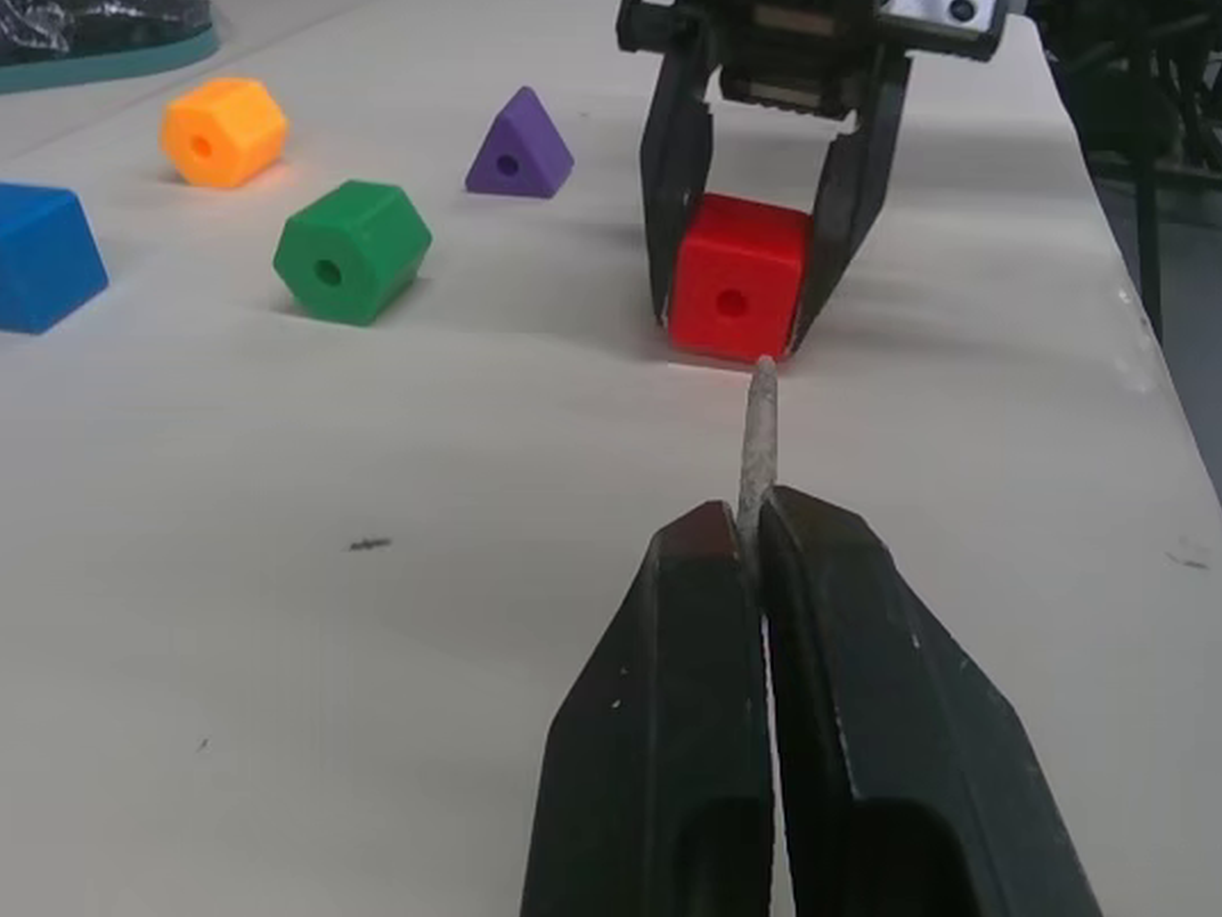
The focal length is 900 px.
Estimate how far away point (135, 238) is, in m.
0.279
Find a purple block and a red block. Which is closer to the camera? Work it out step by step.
Purple block: pixel (518, 144), depth: about 29.5 cm
Red block: pixel (735, 283), depth: about 21.3 cm
Compare the depths: 21.3 < 29.5
Closer: red block
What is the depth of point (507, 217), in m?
0.293
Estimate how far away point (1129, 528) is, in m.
0.183
